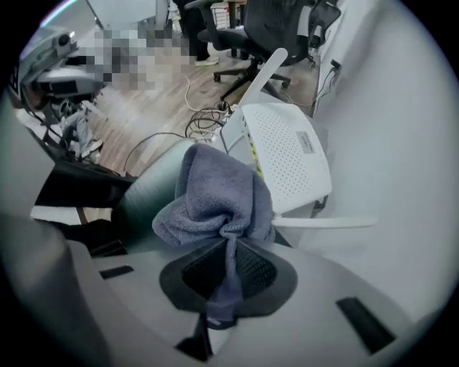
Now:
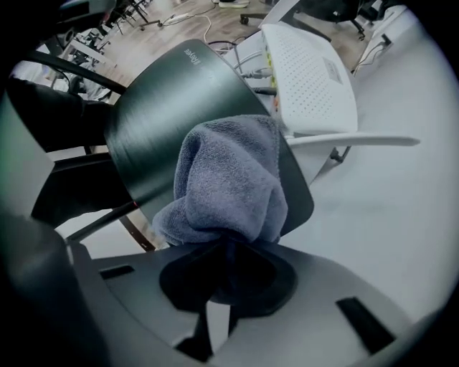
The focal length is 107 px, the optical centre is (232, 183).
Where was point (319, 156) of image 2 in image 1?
[304, 218]
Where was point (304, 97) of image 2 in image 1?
[285, 183]
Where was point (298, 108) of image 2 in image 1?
[281, 195]
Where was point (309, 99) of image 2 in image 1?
[289, 183]
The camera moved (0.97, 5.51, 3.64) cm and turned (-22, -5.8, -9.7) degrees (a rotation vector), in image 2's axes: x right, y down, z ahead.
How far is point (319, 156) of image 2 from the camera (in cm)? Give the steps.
In image 1: (304, 218)
Lens distortion: too large to triangulate
Depth by eye ≈ 12.3 cm
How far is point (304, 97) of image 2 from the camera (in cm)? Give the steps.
In image 1: (285, 183)
Lens distortion: too large to triangulate
Depth by eye ≈ 8.3 cm
